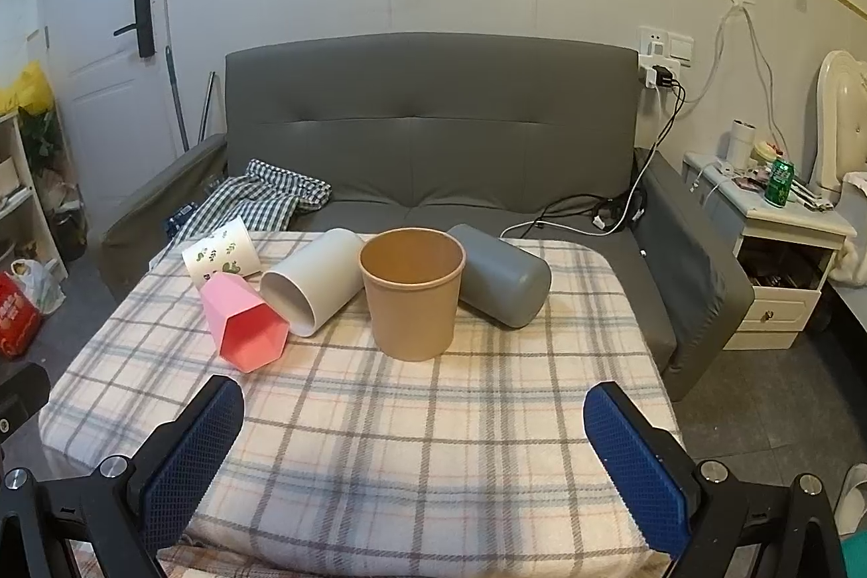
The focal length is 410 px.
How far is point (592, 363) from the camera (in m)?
0.328
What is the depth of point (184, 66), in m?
1.114
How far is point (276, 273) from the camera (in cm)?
33.8
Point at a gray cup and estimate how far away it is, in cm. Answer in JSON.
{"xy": [506, 282], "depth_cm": 34.8}
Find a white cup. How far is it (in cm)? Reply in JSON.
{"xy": [307, 288], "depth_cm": 33.6}
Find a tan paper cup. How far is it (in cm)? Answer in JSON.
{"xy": [410, 267], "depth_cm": 36.5}
